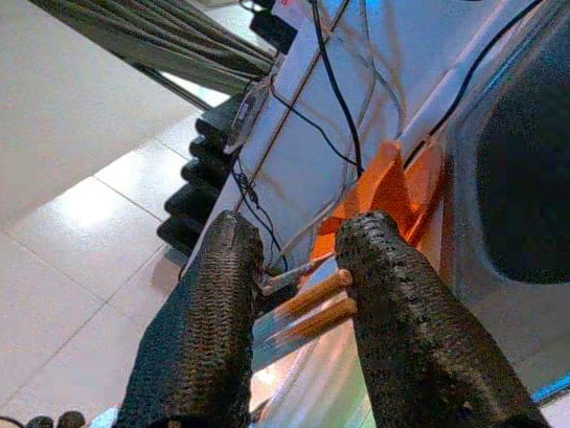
| depth at the point at column 491, row 97 | 393 millimeters |
| depth at the point at column 392, row 162 | 362 millimeters |
| depth at the point at column 525, row 361 | 172 millimeters |
